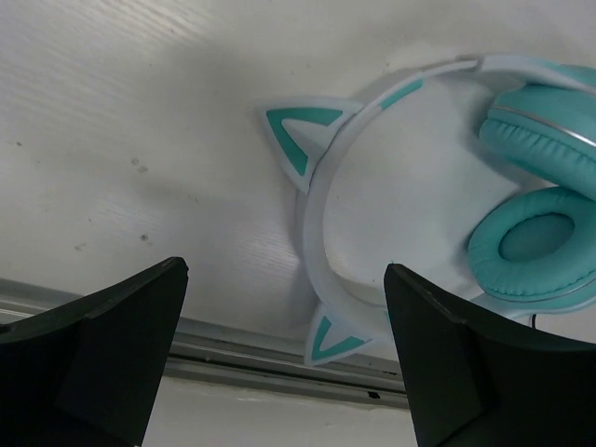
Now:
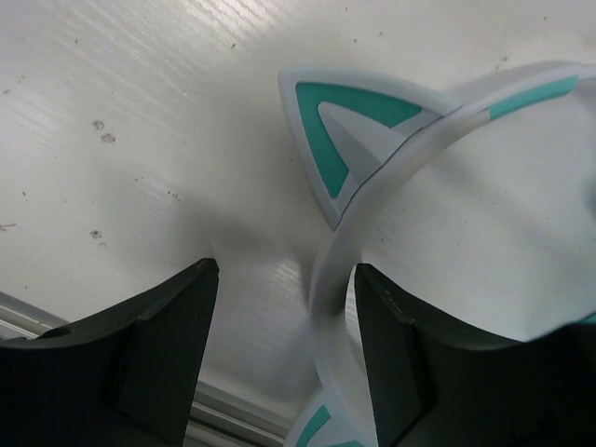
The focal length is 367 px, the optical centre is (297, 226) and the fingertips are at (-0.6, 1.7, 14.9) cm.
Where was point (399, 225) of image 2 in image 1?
[346, 185]
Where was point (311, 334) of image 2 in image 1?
[305, 271]
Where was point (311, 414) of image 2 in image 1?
[317, 325]
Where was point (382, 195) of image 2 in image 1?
[331, 168]
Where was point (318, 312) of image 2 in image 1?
[310, 257]
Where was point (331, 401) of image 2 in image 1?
[330, 310]
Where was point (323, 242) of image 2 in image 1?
[300, 206]
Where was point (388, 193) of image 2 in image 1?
[335, 166]
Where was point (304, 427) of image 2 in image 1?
[314, 335]
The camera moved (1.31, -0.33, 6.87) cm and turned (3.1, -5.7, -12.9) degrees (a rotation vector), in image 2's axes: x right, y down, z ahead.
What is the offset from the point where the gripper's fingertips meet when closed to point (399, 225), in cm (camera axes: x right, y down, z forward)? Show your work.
Same point in image 1: (346, 185)
Lens distortion: small
Corrected for the turn = (346, 185) rotated by (-3.1, 5.7, 12.9) degrees = (389, 221)
Disparity in x = 389 - 399 = -10 px
Pixels from centre = 389 - 297 = 92 px
Depth = (focal length · move right - pixels from centre · move ahead) / disparity = (367 · 1.31 - 92 · 6.87) / (-10) = (480.77 - 632.04) / (-10) = -151.27 / (-10) = 15.1 cm
Right of the camera = (x - centre x) · depth / focal length = (399 - 297) · 15.1 / 367 = 4.2 cm
Down from the camera = (y - centre y) · depth / focal length = (225 - 226) · 15.1 / 367 = 0.0 cm
From the fingertips = (right, down, depth) - fingertips = (4.2, 0.0, 15.1) - (-0.6, 1.7, 14.9) = (4.8, -1.7, 0.2) cm
Between the fingers? maybe
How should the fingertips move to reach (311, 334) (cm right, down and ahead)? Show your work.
Same point in image 1: (305, 271)
Lens distortion: small
Corrected for the turn = (305, 271) rotated by (-3.1, 5.7, 12.9) degrees = (329, 296)
Disparity in y = 296 - 334 = -38 px
Pixels from centre = 296 - 226 = 70 px
Depth = (focal length · move down - pixels from centre · move ahead) / disparity = (367 · (-0.33) - 70 · 6.87) / (-38) = (-121.11 - 480.9) / (-38) = -602.01 / (-38) = 15.8 cm
Right of the camera = (x - centre x) · depth / focal length = (311 - 297) · 15.8 / 367 = 0.6 cm
Down from the camera = (y - centre y) · depth / focal length = (334 - 226) · 15.8 / 367 = 4.6 cm
From the fingertips = (right, down, depth) - fingertips = (0.6, 4.6, 15.8) - (-0.6, 1.7, 14.9) = (1.2, 2.9, 0.9) cm
Between the fingers? no
